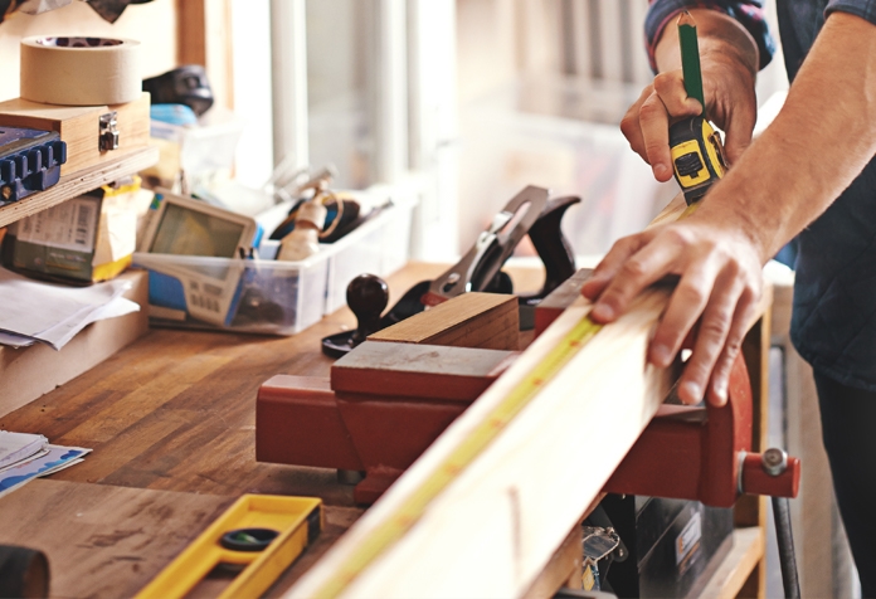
[request] Between the white plastic storage bin near (275, 279) and the cardboard box near (78, 237), what's the distance? [m] Answer in JSON.
[reply] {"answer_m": 0.24}
[request] Need depth of the cardboard box near (78, 237) from the camera. [m] Answer in JSON.
[reply] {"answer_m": 1.89}
[request] Would the spot at pixel (551, 451) be farther from the viewpoint than the wooden plank near (461, 324)? Answer in JSON.
[reply] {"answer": false}
[request] distance camera the spot at pixel (579, 462)
[m] Answer in JSON.
[reply] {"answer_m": 1.22}
[request] Would you say the white plastic storage bin near (275, 279) sits under 1.5 m away from the camera? Answer in JSON.
[reply] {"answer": false}
